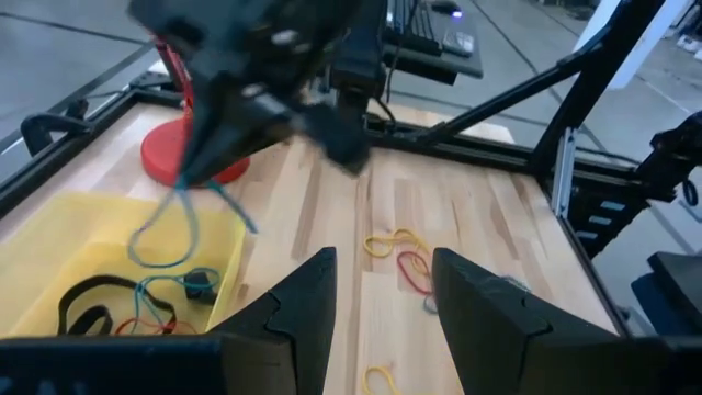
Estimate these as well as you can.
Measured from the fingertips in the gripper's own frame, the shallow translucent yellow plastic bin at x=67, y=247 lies 307 millimeters left, 113 millimeters down and 227 millimeters forward.
